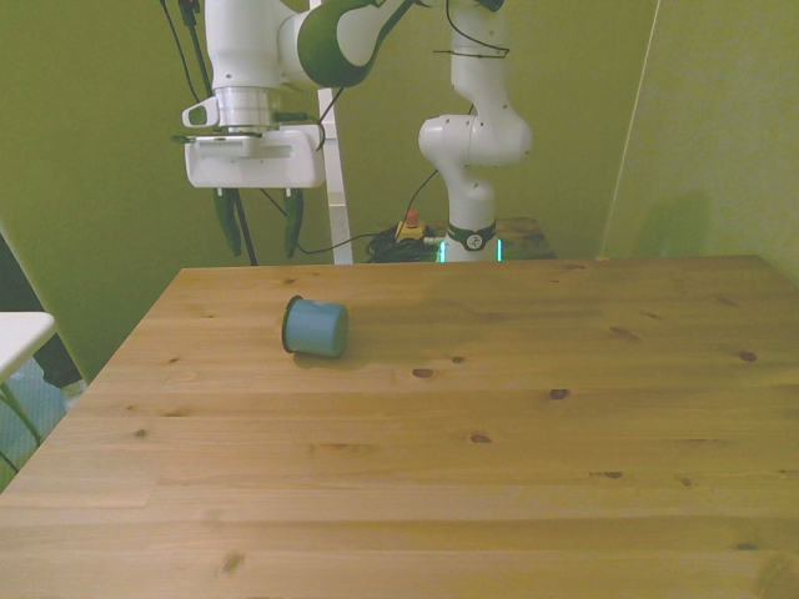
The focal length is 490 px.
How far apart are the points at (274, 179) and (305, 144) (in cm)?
6.6
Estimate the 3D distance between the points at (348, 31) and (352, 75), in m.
0.049
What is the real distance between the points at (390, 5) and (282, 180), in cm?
27.2
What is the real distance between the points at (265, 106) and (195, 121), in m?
0.101
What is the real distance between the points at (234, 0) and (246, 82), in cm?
9.1
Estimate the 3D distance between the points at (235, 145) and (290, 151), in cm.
8.3
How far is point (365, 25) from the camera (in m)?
0.611
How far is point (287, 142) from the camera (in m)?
0.637
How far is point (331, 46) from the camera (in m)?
0.587
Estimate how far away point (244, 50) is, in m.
0.599
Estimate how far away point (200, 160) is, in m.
0.681
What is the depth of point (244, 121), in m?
0.623
